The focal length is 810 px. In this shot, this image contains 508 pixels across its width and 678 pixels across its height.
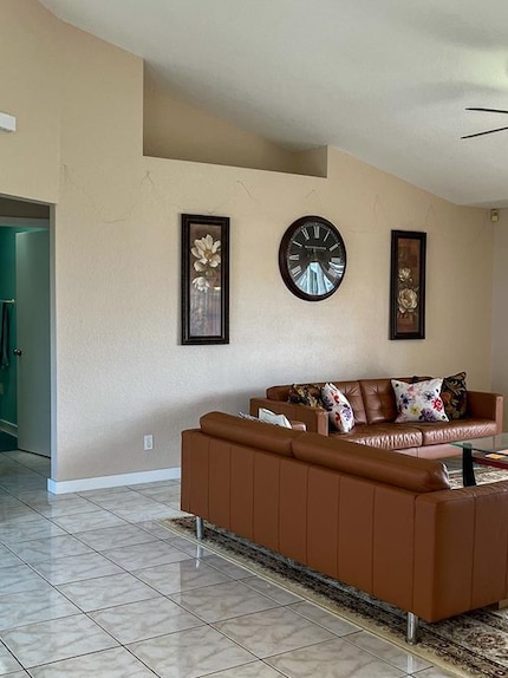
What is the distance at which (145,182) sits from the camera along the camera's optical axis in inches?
253

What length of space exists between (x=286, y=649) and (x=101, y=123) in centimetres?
425

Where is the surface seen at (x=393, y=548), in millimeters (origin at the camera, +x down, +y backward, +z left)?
(900, -3415, -601)

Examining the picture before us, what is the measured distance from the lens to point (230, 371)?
273 inches

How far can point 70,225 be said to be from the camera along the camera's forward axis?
19.9ft

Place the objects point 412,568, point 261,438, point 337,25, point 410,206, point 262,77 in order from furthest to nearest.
point 410,206 > point 262,77 > point 337,25 > point 261,438 > point 412,568

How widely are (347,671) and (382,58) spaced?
4007 millimetres

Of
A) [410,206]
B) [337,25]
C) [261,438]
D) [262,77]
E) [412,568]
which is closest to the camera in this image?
[412,568]

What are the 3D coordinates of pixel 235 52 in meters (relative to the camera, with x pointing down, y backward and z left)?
(-2.01, -5.85, 0.13)

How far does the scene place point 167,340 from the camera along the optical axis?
6.59m

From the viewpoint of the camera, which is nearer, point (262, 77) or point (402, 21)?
point (402, 21)

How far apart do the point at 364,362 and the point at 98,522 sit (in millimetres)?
3416

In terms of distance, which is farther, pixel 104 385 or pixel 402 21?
pixel 104 385

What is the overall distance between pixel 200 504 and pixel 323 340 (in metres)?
2.99

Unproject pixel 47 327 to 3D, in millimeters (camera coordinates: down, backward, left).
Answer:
(-98, -7356, 1869)

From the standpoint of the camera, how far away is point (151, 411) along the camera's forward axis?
6.53m

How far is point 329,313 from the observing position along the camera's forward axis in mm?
7537

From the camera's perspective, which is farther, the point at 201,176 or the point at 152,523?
the point at 201,176

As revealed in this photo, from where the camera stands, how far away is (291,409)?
6.37m

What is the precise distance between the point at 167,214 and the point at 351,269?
6.56ft

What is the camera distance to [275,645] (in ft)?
11.1

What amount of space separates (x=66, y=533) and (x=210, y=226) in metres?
2.86

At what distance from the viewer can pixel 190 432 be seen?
4.94 metres
